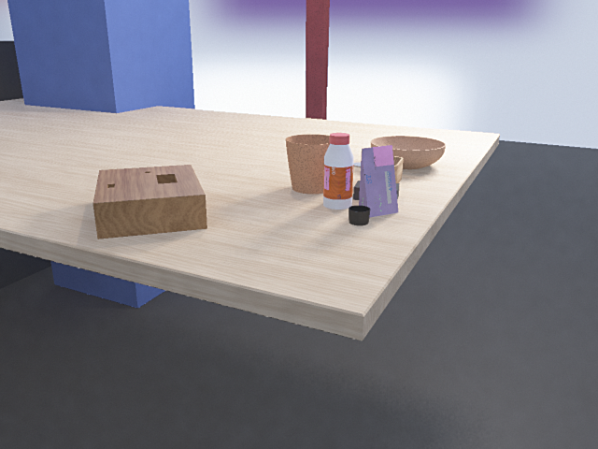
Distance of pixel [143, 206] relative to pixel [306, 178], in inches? About 11 inches.
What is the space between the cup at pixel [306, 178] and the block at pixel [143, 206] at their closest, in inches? About 6 inches.
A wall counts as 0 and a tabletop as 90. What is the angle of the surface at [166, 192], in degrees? About 90 deg.
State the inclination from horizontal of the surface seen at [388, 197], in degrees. About 74 deg.
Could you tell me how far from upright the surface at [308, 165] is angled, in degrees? About 8 deg.
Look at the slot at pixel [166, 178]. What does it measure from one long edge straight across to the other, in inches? About 1 inch.
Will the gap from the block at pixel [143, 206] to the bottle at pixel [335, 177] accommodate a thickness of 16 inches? No.
